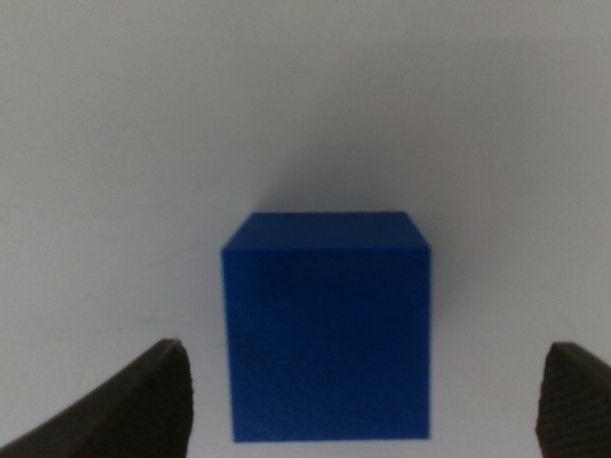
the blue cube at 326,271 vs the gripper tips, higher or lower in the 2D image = higher
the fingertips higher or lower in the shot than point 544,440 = higher
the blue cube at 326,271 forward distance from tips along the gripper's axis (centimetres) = 2.4
